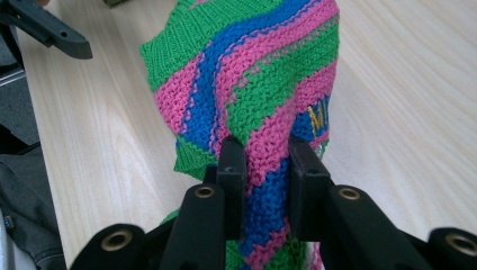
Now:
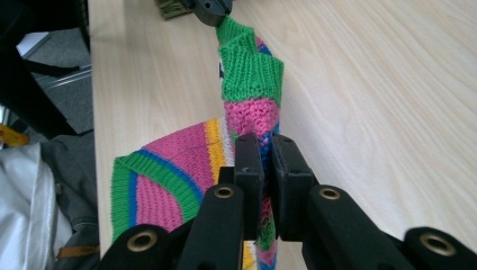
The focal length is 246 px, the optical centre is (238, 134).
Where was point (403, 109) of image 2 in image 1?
[386, 90]
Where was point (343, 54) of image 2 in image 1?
hidden
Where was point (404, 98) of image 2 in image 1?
[385, 78]
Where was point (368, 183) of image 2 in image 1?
[360, 175]
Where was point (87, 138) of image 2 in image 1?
[34, 157]
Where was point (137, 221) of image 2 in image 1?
hidden
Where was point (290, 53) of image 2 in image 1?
hidden
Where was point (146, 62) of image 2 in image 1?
[95, 61]
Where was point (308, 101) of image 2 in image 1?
hidden
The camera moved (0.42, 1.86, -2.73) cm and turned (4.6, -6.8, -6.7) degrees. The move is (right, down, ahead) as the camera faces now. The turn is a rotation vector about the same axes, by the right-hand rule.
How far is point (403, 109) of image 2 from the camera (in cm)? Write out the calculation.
Same point in image 1: (386, 90)
Lens distortion: small
Without the rotation = (386, 90) rotated by (-4.6, 6.8, 6.7) degrees = (431, 128)
Disparity in x = 431 - 403 = 28 px
Pixels from centre = 431 - 238 = 193 px
Depth = (focal length * move right - pixels from centre * move ahead) / disparity = (246 * 0.42 - 193 * (-2.73)) / 28 = (103.32 - (-526.89)) / 28 = 630.21 / 28 = 22.5 cm
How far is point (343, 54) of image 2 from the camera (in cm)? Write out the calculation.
Same point in image 1: hidden, so can't triangulate
Estimated depth ≈ 27.1 cm
